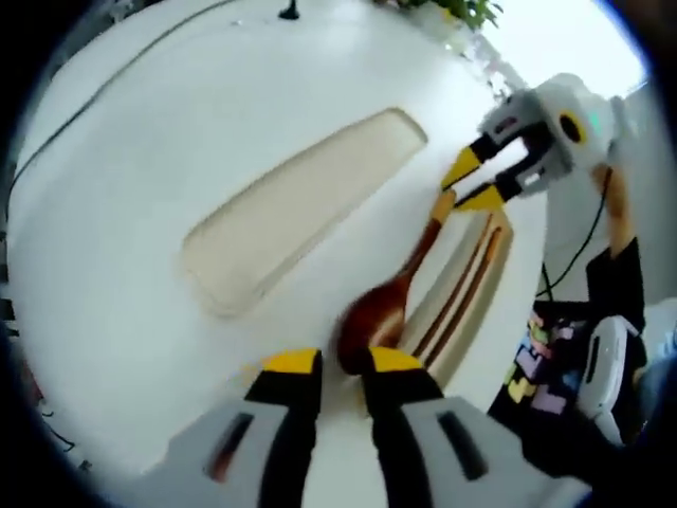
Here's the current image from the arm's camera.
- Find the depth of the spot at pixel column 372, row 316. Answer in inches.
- It's about 4.8 in away.
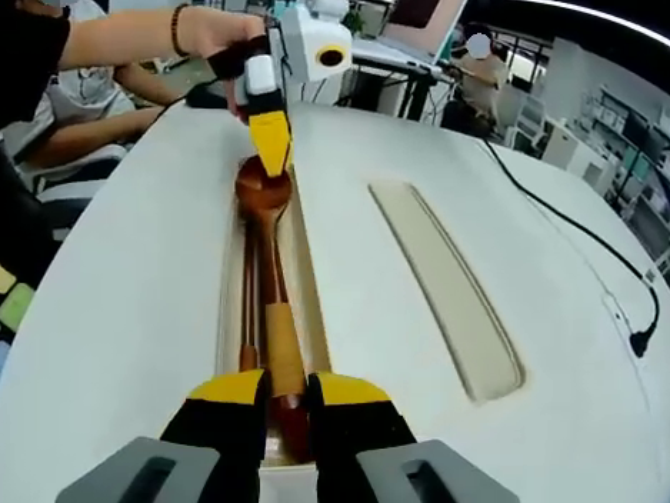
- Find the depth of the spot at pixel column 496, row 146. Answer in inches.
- It's about 23.7 in away.
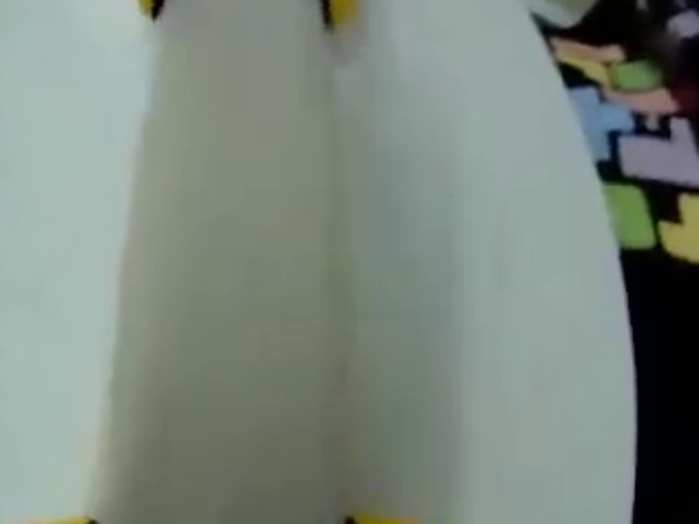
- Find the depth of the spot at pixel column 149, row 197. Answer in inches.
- It's about 4.6 in away.
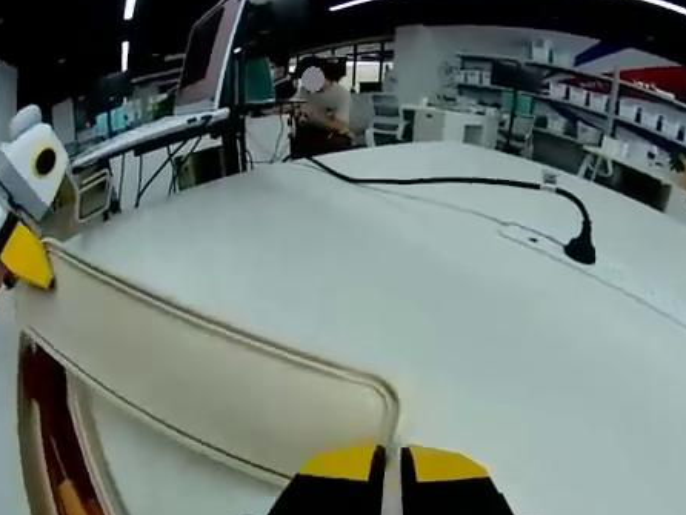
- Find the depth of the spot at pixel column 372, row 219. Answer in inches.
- It's about 13.8 in away.
